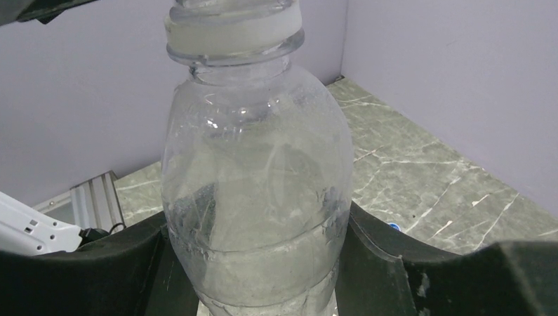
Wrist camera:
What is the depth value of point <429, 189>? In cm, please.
62.8
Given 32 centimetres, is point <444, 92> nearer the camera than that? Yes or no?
No
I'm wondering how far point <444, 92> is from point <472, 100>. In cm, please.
6.2
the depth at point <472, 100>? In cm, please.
61.7
